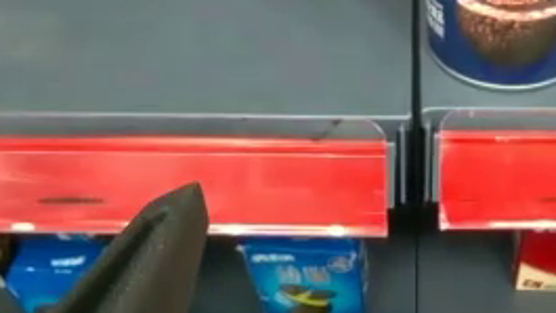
When you look at this picture and think about how far things are from the camera, which would you say is nearer, pixel [17, 49] or pixel [494, 11]?
=> pixel [494, 11]
Report the depth value at pixel [340, 120]. Report lengths in millimetres. Number only.
=> 288
I want to know how far pixel [494, 11] is from pixel [9, 209]. Report lengths in millimetres. Number only.
=> 222
please estimate depth for pixel [80, 145]
Report lengths in millimetres. Number only.
=> 306
How much extra depth does pixel [9, 209] have over pixel [462, 19]? Report lengths in millimetres. Number only.
=> 51
Please give distance of pixel [462, 19] from pixel [17, 49]. Report lengths in millimetres. Number only.
=> 195
does pixel [351, 99] exceed 130 mm in distance from the camera
Reply YES or NO.
=> YES
what's the real distance pixel [351, 99] to pixel [340, 120]
Report lengths in millimetres. Number only.
=> 12
